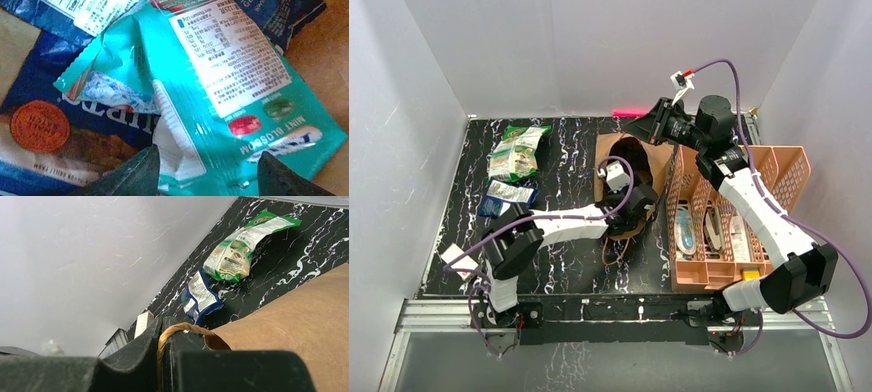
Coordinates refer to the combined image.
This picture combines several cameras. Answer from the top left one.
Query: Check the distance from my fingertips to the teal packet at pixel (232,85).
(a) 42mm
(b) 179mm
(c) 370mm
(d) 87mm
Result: (a)
